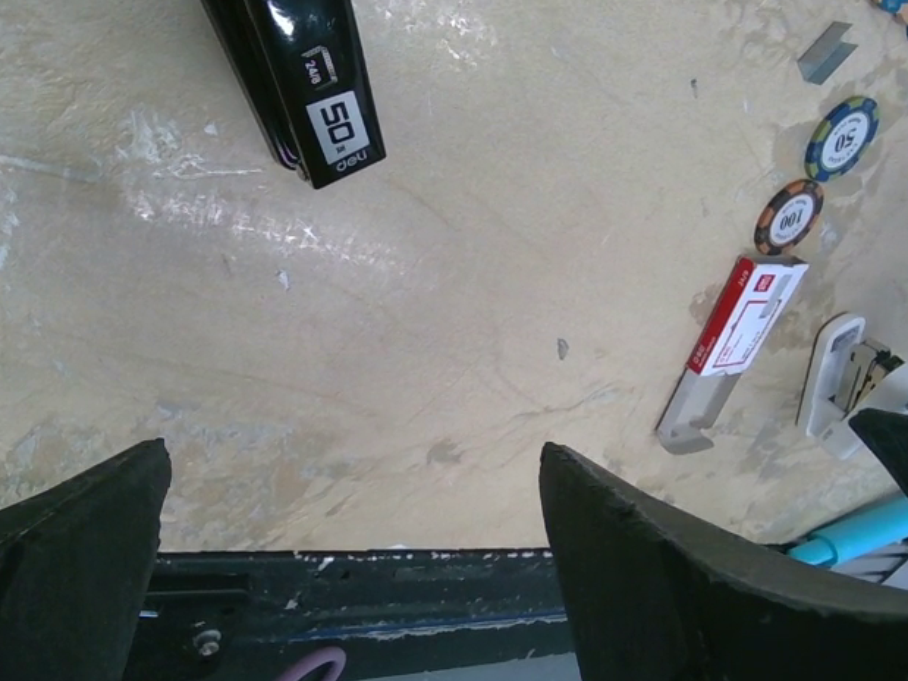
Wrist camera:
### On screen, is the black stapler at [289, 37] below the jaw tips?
no

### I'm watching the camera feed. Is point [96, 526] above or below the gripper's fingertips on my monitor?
below

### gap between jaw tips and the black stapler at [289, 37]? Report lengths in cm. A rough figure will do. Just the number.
10

